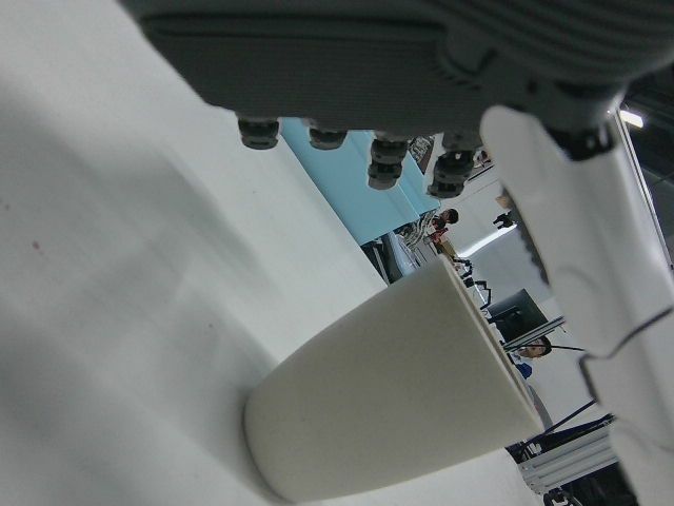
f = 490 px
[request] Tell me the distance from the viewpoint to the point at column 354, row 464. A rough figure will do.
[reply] 0.15 metres
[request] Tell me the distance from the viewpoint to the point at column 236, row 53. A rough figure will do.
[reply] 0.08 metres
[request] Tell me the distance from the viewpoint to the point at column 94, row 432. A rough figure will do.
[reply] 0.11 metres
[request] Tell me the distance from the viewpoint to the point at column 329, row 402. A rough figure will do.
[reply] 0.15 metres
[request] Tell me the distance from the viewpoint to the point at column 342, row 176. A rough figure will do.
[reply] 0.58 metres
